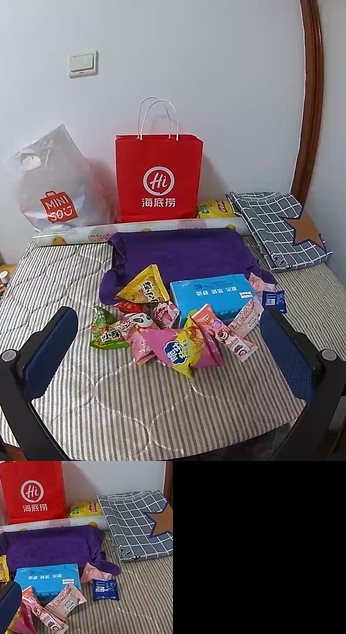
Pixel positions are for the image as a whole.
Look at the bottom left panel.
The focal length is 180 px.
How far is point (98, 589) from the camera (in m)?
0.404
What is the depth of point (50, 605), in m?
0.342
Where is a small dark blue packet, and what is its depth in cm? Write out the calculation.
Pixel: (104, 589)
Opposite edges: (91, 590), (117, 589)
Size in pixels = sqrt((117 - 91)**2 + (590 - 589)**2) = 26 px
Actual size ~ 6.1 cm
Depth = focal length * actual size / size in pixels = 180 * 6.1 / 26 = 42.2 cm
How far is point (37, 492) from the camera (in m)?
0.599
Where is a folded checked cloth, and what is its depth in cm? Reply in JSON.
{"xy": [145, 523], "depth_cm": 61.3}
